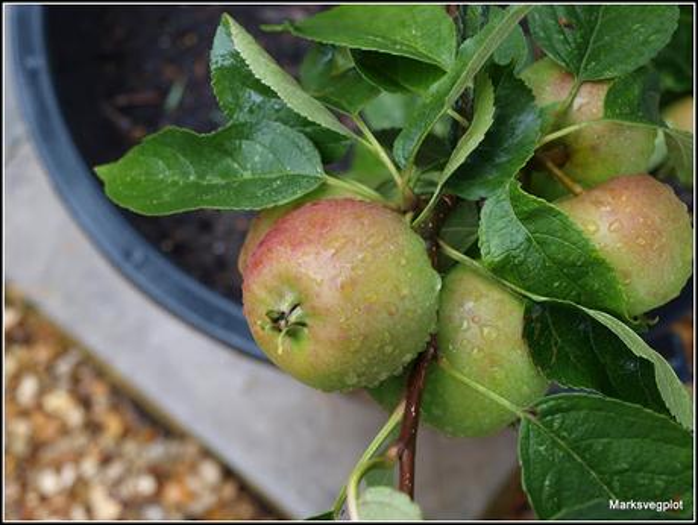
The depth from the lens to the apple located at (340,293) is 45 centimeters.
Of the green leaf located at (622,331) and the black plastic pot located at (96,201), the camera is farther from the black plastic pot.
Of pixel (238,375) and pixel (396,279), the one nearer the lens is pixel (396,279).
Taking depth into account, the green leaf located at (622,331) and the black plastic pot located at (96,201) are 39 centimeters apart.
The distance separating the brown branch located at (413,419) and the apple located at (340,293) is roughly 5 centimeters.
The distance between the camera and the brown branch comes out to 47 centimeters.
